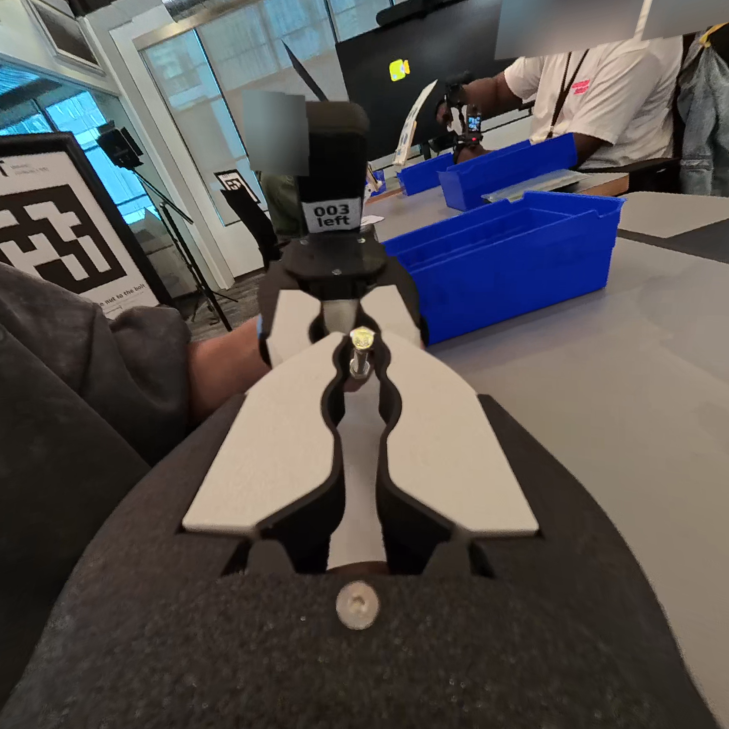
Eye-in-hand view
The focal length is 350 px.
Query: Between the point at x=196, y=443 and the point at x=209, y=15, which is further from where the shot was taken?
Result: the point at x=209, y=15
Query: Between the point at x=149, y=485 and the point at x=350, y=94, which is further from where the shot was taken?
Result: the point at x=350, y=94
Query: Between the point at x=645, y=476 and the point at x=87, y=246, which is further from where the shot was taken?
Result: the point at x=87, y=246
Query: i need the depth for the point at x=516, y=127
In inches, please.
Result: 165.2 inches
